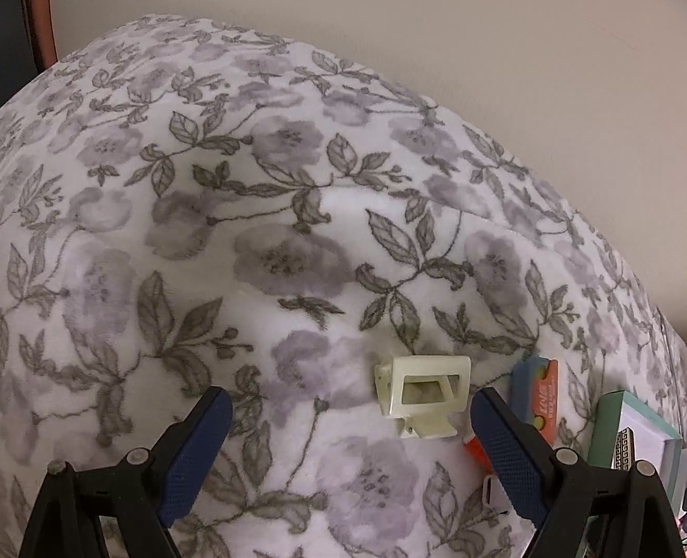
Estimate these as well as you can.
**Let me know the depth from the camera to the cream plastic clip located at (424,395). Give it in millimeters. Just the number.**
163

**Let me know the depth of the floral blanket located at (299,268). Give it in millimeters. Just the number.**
203

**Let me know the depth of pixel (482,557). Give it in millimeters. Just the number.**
141

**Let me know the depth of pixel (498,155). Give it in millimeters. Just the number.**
315

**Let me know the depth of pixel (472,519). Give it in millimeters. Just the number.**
153

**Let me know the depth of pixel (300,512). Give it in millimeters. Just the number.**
140

